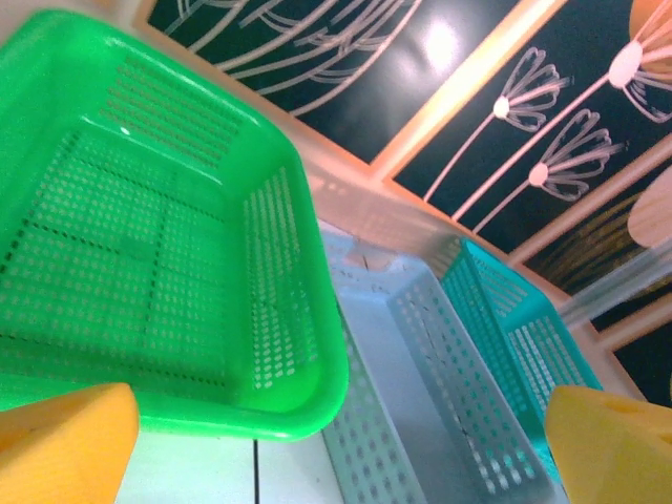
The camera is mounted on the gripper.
Measured from the camera, point column 274, row 243 is 41.0 centimetres away.
Of point column 413, row 358 and point column 295, row 287, the camera is farther from point column 413, row 358.
In camera coordinates, point column 411, row 265 has a depth of 57.5 centimetres.
Point column 584, row 78 and point column 29, row 106 differ in depth, and the closer of them is point column 29, row 106.
The camera sees point column 48, row 263 at a depth of 30.4 centimetres.
As the crow flies, point column 411, row 265 to point column 29, row 106 is 44.6 centimetres.
